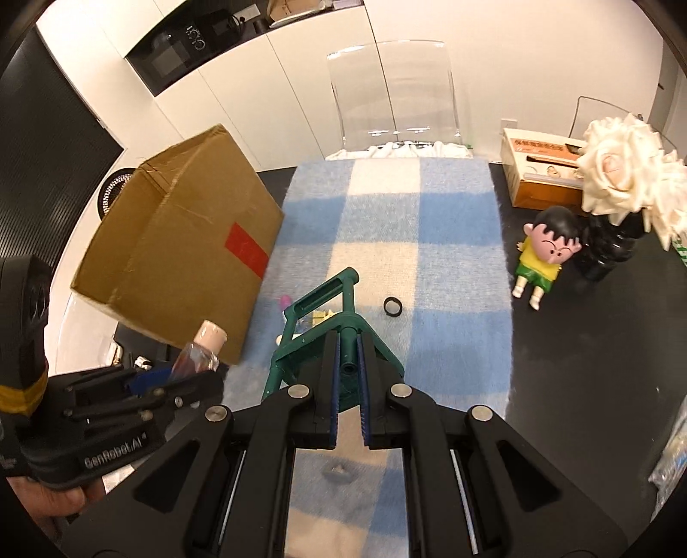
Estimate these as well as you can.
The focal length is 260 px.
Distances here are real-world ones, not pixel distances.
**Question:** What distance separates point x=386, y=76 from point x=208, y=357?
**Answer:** About 107.8 cm

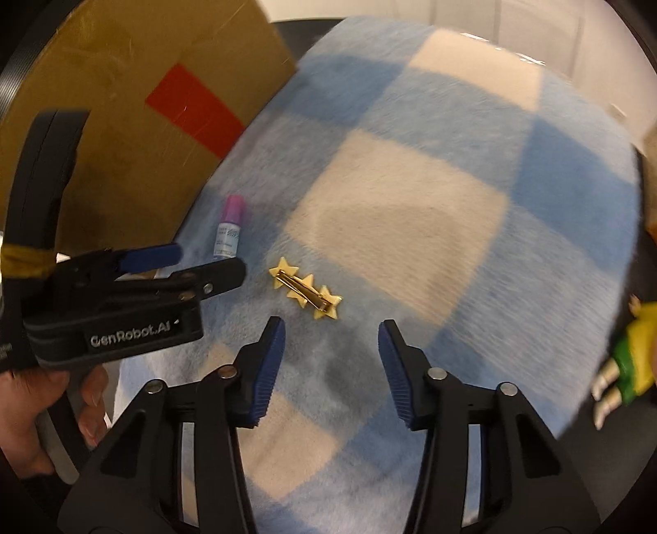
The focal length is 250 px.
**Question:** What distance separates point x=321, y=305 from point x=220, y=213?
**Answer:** About 12.8 cm

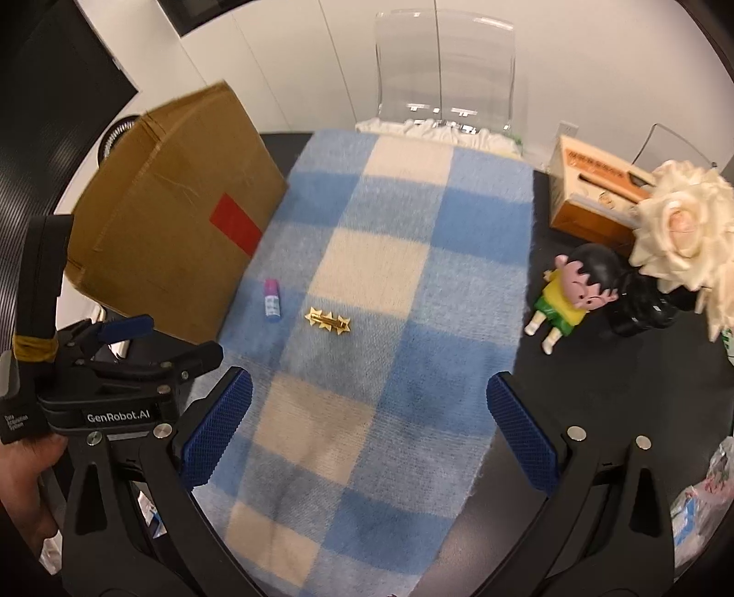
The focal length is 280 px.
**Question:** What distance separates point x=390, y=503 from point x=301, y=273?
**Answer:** About 31.0 cm

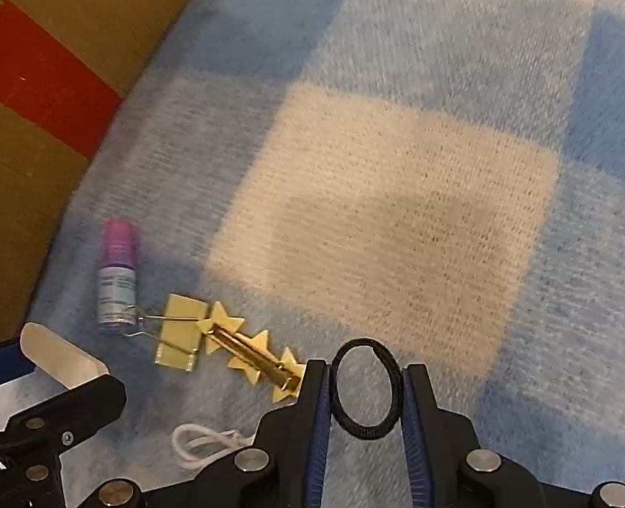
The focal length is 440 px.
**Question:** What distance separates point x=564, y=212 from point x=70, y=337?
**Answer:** About 25.3 cm

